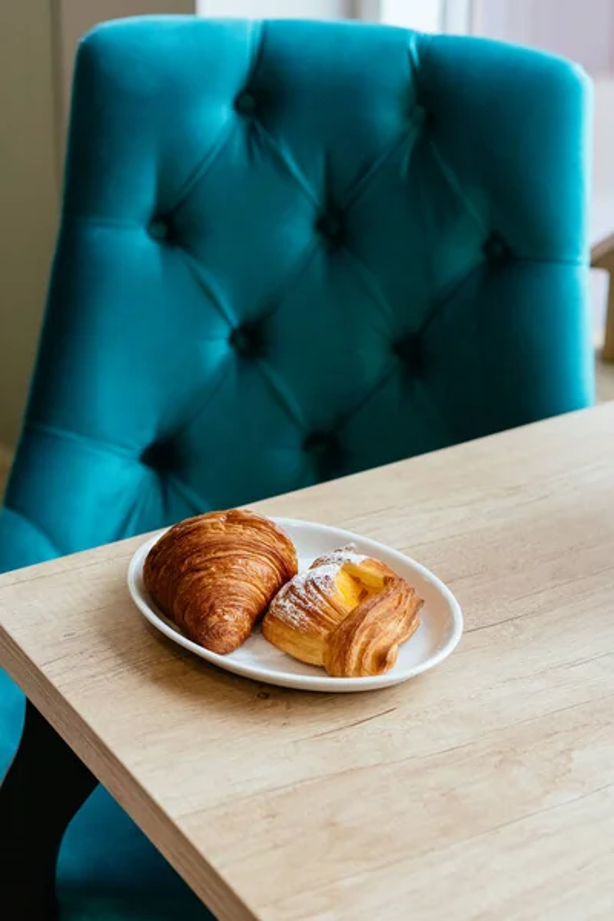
The white ceramic plate — depth in metres? Leave out the unit. 1.34
The flaky pastry seen at (218, 574) — depth in metres? Leave out the unit. 1.38
The spot at (26, 674) — depth in metres? Leave out the unit. 1.39
The spot at (86, 620) — depth in metres? Leave out the unit. 1.43
The spot at (115, 702) — depth in metres? Leave out the unit. 1.33
